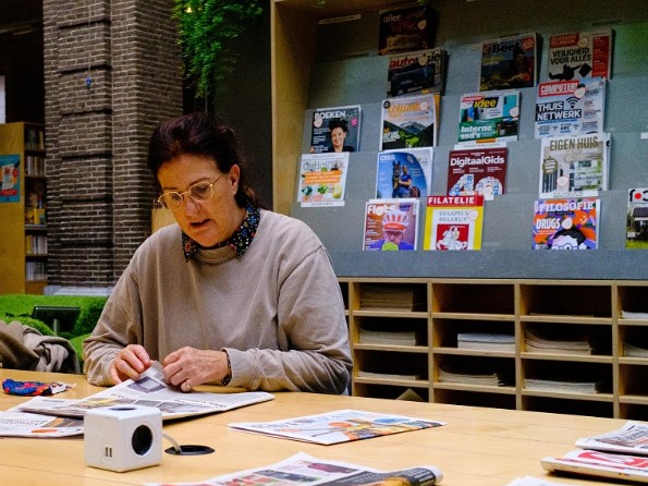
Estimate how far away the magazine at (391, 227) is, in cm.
465.2
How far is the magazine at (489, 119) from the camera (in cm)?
456.2
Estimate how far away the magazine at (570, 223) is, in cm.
416.0
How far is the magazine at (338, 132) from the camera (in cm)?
503.9
